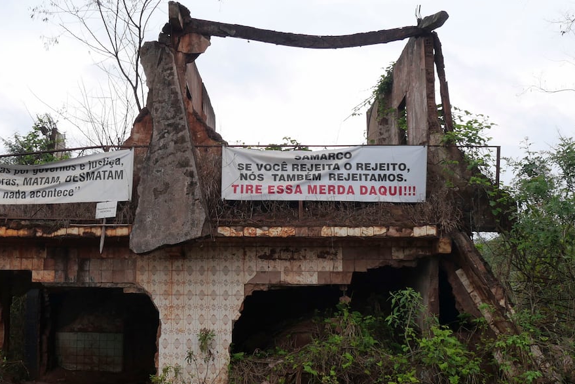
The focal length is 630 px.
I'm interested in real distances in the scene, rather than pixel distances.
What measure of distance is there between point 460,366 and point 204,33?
6.08 m

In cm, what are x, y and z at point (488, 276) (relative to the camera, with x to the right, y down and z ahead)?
(257, 111, 845)

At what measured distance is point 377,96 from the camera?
12999mm

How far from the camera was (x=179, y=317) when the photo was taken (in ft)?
29.2

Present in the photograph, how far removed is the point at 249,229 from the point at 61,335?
701cm

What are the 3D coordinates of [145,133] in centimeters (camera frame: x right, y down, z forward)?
(-221, -91, 979)

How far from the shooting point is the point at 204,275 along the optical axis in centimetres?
896

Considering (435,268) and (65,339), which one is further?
(65,339)

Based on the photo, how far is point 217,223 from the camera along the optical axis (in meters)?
8.68

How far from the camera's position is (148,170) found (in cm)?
883

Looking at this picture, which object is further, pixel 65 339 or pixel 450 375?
pixel 65 339

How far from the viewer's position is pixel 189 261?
29.5 ft

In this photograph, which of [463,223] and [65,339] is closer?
[463,223]

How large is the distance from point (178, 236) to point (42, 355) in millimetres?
6389

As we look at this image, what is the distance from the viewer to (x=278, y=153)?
897 cm

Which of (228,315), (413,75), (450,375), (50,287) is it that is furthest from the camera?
(50,287)

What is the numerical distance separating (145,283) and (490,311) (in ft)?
15.4

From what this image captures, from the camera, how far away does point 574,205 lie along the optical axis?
28.4 ft

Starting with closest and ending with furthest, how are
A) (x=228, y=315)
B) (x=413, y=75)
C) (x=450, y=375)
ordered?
(x=450, y=375) → (x=228, y=315) → (x=413, y=75)

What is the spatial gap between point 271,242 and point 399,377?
2654 millimetres

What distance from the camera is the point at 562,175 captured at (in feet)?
29.7

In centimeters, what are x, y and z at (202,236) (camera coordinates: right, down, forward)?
(-115, 60, 849)

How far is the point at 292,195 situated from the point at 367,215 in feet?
3.46
